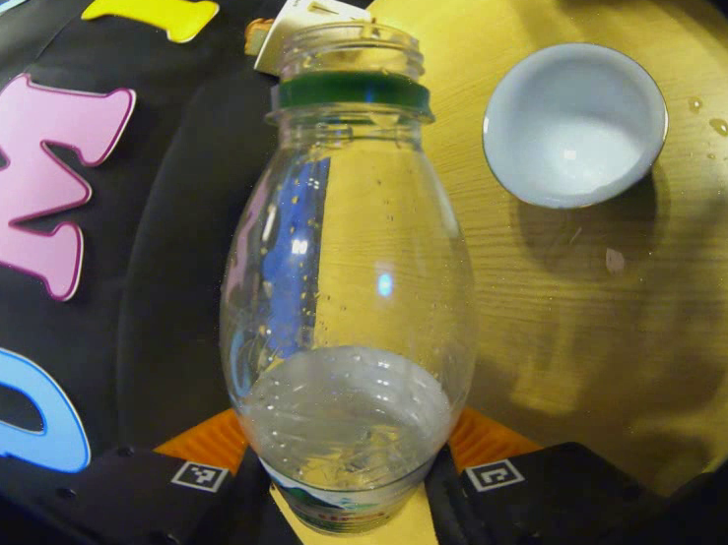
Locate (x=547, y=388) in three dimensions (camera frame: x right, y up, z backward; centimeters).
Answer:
(9.4, -6.8, -13.2)

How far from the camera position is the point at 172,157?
36.9cm

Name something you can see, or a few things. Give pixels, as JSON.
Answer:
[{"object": "white teacup", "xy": [573, 124]}]

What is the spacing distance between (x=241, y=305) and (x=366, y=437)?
50 millimetres

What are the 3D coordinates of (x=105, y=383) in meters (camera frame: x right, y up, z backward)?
(-0.363, -0.194, -0.313)

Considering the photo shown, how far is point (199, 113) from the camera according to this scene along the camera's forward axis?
384 mm

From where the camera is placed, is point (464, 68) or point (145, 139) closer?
point (464, 68)

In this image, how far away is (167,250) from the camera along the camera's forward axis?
37.8 centimetres

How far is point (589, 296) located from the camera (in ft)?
0.40

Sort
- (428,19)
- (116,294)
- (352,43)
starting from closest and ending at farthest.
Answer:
(352,43)
(428,19)
(116,294)

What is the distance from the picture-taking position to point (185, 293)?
15.56 inches

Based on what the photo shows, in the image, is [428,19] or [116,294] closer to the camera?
[428,19]

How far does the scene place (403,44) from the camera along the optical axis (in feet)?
0.19

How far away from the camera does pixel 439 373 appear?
0.07 metres

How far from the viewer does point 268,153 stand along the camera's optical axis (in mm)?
463

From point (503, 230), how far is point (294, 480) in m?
0.17

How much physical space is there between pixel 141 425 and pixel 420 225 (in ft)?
1.74

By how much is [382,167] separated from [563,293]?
12.3 cm
